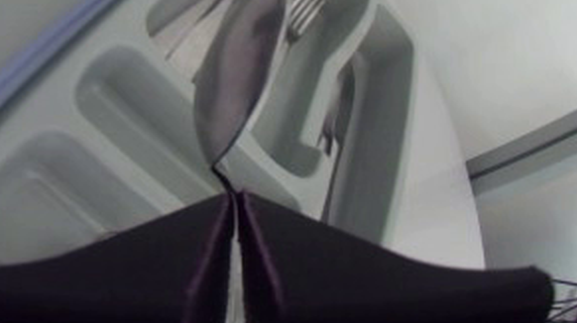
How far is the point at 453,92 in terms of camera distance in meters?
0.750

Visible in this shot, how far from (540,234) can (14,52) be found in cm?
107.0

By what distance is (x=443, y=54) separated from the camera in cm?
70.4

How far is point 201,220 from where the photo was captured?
0.080 metres

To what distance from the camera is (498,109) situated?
0.751 m

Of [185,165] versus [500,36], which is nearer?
[185,165]

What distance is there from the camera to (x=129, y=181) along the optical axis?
166 mm

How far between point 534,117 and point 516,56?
0.459 feet

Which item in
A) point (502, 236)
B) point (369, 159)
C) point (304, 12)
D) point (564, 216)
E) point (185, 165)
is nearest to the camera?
point (185, 165)

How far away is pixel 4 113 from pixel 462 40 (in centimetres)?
67.3

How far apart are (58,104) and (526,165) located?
52.3 centimetres

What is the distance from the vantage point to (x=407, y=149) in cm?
31.8

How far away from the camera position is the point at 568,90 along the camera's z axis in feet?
2.229

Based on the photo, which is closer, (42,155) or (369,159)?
(42,155)

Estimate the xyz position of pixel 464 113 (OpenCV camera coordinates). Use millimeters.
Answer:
(322, -77, 775)

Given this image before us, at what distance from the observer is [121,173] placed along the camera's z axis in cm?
16.4

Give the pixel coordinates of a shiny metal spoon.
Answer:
(236, 68)

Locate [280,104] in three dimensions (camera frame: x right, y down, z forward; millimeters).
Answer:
(-5, -40, 309)
